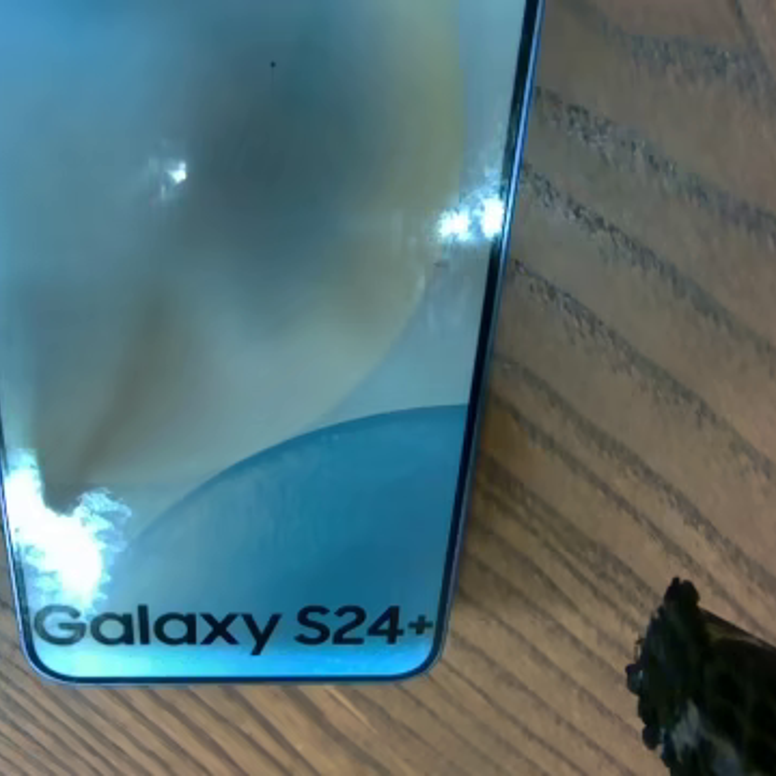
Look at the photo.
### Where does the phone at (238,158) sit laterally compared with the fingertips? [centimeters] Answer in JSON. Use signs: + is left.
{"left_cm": 1.0}

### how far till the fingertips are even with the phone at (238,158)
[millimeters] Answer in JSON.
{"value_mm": 27}

